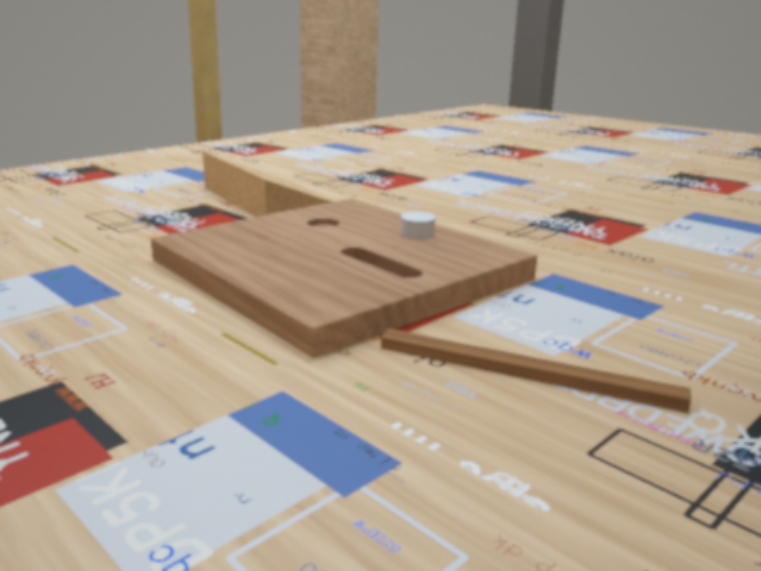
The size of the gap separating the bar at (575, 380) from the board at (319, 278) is 0.005 m.
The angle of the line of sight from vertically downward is 69 degrees.
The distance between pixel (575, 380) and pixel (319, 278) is 0.112 m.
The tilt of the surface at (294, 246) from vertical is 90 degrees.
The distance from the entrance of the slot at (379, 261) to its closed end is 0.007 m.
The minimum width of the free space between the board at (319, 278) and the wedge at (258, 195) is 0.013 m.
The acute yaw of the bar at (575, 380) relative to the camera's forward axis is 69 degrees.
